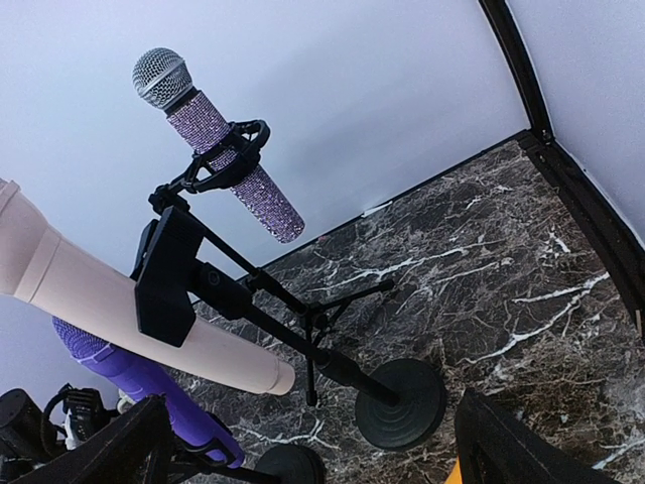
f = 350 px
Is the left half of the image free of the beige microphone near (121, 303)?
[a] yes
[b] no
Answer: [b] no
Moving sideways, through which edge could the beige microphone near (121, 303) leave the frame after the shorter trip: left or right?
[a] left
[b] right
Answer: [a] left
